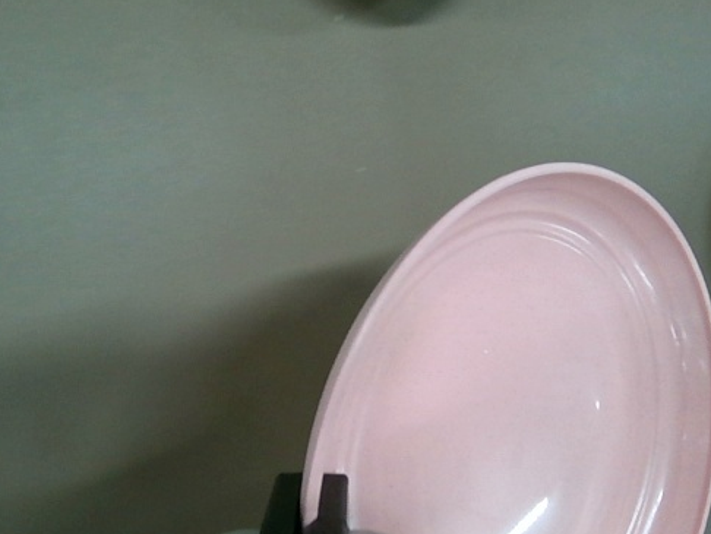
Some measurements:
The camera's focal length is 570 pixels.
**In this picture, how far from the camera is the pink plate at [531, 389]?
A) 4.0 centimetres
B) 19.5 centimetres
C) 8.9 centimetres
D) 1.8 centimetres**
B)

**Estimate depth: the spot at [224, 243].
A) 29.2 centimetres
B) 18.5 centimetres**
A)

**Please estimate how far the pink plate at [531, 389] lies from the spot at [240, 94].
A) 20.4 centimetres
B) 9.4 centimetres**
A)

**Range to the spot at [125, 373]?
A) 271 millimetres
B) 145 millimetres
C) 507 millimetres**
A)

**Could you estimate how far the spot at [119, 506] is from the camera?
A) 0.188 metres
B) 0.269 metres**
B)

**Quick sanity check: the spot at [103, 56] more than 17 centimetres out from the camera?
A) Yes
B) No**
A)

